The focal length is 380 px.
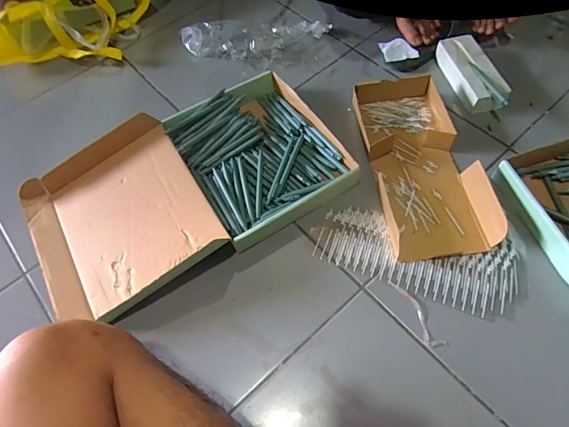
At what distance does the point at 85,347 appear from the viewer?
1.261ft

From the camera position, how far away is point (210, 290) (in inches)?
23.97

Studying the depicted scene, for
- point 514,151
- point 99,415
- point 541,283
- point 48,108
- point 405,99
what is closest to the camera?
point 99,415

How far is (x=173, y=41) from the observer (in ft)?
3.36

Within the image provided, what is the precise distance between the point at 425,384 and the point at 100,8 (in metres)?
1.02

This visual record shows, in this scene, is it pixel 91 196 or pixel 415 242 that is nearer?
pixel 415 242

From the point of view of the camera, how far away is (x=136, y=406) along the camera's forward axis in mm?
381

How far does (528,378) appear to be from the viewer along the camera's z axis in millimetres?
535

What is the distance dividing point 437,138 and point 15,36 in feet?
3.14

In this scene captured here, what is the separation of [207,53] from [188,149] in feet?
0.93

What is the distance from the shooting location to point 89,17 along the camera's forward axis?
3.088ft

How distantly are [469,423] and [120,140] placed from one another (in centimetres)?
72.0

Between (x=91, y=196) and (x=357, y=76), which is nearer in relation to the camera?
(x=91, y=196)

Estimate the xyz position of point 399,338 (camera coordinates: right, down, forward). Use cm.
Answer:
(17.1, 18.4, 55.8)

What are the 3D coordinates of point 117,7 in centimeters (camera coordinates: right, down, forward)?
(-41.0, -50.5, 92.2)

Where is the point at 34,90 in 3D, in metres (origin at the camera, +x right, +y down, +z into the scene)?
(-0.591, -0.290, 0.891)

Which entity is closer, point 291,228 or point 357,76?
point 291,228

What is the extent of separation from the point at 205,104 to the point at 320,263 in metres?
0.38

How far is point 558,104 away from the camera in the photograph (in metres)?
0.75

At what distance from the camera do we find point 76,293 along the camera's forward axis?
615 millimetres

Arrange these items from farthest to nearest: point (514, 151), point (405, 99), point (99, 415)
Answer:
point (405, 99), point (514, 151), point (99, 415)

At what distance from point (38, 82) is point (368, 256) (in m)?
0.87

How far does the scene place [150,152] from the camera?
2.280 ft
